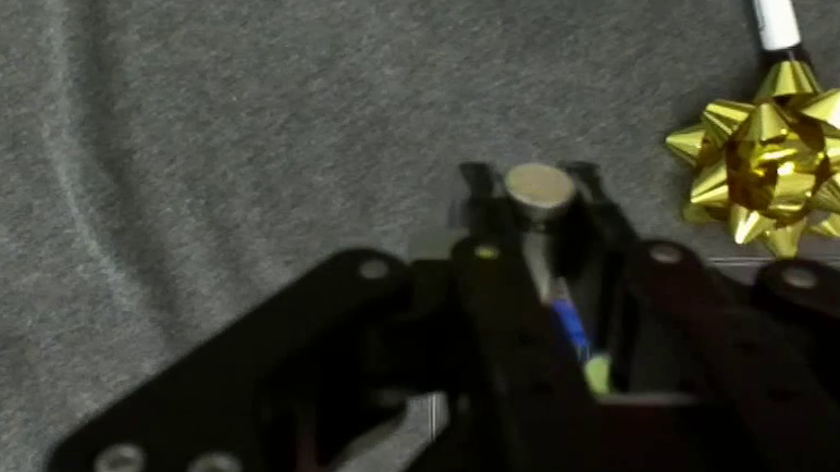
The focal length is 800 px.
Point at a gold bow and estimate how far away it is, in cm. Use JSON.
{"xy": [777, 154], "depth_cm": 28.2}
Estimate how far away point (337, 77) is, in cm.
30.0
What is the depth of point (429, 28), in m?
0.30
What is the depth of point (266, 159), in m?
0.30
